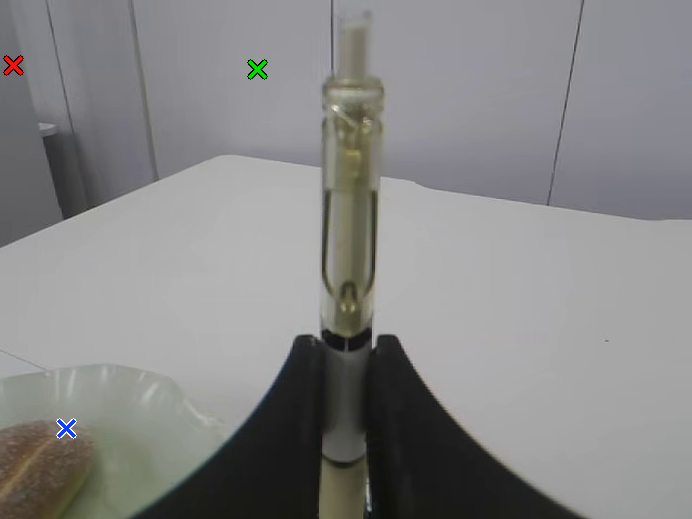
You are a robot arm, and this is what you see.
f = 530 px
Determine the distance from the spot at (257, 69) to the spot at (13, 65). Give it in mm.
604
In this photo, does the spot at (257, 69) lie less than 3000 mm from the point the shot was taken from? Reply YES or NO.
YES
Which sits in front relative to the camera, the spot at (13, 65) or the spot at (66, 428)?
spot at (66, 428)
